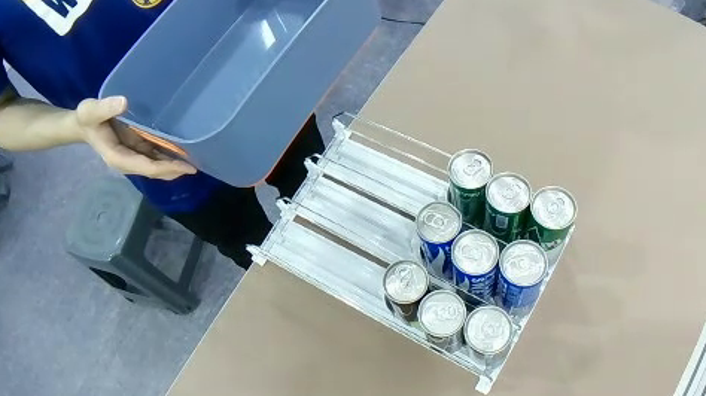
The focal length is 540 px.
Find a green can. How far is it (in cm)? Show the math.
Position in the image: (507, 191)
Opposite edges: (486, 207), (526, 209)
Size in the image = sqrt((526 - 486)^2 + (209 - 207)^2) = 40 px
Physical size: about 4.5 cm
Distance from the camera = focal length * physical size / size in the image = 540 * 4.5 / 40 = 60.8 cm
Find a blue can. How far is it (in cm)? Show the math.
Position in the image: (523, 265)
Opposite edges: (499, 275), (542, 279)
Size in the image = sqrt((542 - 499)^2 + (279 - 275)^2) = 43 px
Physical size: about 4.6 cm
Distance from the camera = focal length * physical size / size in the image = 540 * 4.6 / 43 = 57.8 cm
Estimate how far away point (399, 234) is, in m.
0.734
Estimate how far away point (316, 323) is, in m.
0.723
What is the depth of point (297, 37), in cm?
44.6
